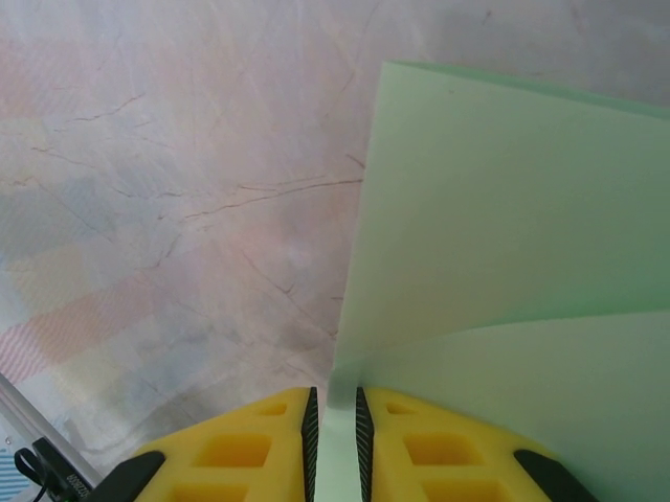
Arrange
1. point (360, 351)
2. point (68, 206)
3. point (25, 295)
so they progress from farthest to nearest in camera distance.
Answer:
point (25, 295)
point (68, 206)
point (360, 351)

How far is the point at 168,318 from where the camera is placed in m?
0.142

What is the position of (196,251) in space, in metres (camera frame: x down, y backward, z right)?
(0.000, -0.116, -0.038)

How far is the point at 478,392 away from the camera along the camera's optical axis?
0.231ft

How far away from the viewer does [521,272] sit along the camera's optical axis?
5.9cm

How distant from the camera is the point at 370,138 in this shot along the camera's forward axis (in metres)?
0.070

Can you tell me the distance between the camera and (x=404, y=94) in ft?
0.202

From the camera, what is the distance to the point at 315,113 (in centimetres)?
7.5

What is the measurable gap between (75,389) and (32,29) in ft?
0.704

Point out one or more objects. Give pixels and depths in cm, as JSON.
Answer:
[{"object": "paper plane", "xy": [503, 261], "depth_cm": 6.0}]

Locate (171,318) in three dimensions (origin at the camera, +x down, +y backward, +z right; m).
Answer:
(0.023, -0.140, -0.054)

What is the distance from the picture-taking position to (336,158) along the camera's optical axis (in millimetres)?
76

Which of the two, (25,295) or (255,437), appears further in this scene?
(25,295)

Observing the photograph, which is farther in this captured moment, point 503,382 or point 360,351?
point 360,351

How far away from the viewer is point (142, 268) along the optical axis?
0.139m

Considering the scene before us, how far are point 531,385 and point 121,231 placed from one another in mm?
130

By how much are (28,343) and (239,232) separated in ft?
0.916
